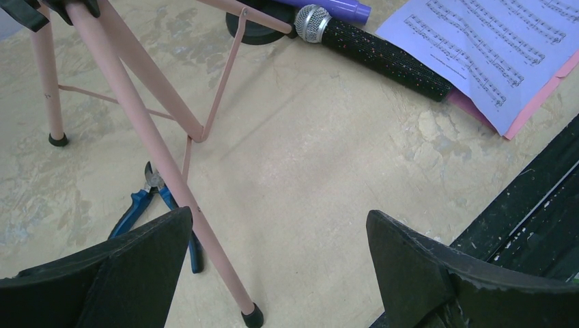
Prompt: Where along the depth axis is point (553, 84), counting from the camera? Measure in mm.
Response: Roughly 390 millimetres from the viewpoint.

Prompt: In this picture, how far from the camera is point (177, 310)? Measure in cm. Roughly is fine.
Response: Maybe 32 centimetres.

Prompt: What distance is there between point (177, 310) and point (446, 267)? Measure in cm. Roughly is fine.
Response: About 33 centimetres, straight-line.

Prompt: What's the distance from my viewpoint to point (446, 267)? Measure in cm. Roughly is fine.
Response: It's roughly 8 centimetres from the lens.

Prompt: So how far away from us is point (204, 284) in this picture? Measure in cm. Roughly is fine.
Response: Roughly 33 centimetres from the viewpoint.

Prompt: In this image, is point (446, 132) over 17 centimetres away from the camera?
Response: Yes.

